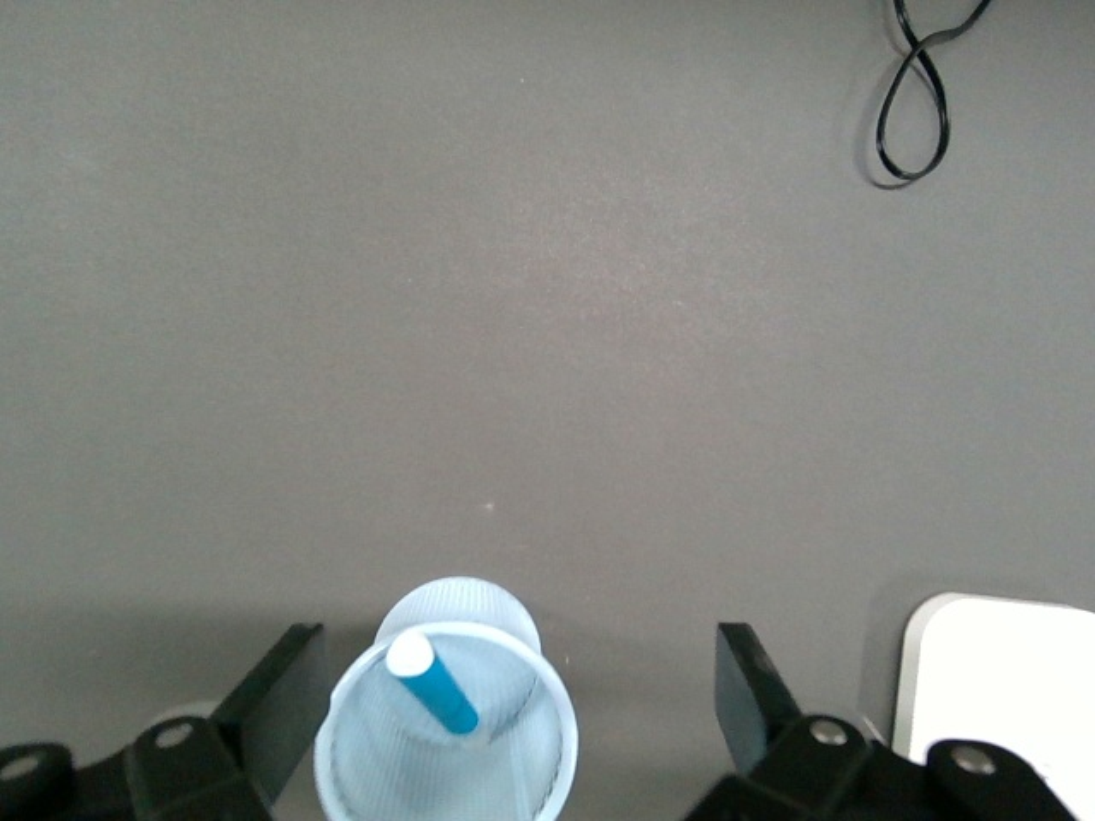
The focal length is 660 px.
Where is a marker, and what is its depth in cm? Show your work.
Pixel: (430, 683)
Endpoints: (416, 698), (450, 673)
Size in pixels = sqrt((450 - 416)^2 + (698 - 673)^2) = 42 px
Real size ≈ 1.5 cm
Depth = focal length * real size / size in pixels = 660 * 1.5 / 42 = 23.6 cm
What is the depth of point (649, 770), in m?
0.332
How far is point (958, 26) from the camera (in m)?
0.354
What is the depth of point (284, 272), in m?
0.313
